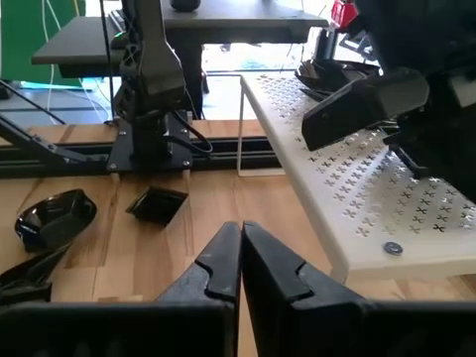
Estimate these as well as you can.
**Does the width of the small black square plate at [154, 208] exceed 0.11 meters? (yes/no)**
No.

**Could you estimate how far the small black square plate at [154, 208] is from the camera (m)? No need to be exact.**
0.42

